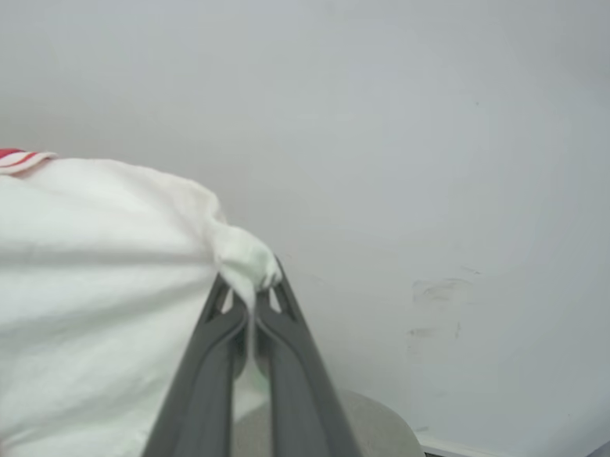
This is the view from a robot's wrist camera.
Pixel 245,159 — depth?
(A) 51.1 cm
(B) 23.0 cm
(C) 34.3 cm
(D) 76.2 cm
A
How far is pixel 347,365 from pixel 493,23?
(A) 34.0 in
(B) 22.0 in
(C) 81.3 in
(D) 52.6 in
B
